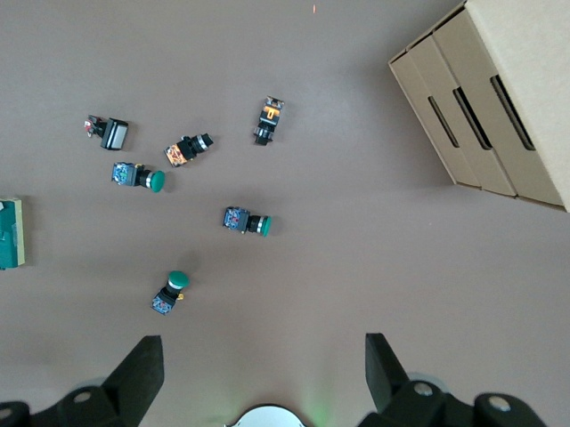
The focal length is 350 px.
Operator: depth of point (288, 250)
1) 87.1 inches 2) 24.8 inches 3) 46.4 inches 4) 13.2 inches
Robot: 2) 24.8 inches
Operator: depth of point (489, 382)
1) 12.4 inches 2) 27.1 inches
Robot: 2) 27.1 inches
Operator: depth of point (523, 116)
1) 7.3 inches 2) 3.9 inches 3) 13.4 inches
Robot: 3) 13.4 inches
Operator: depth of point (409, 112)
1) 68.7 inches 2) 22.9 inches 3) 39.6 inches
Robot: 2) 22.9 inches
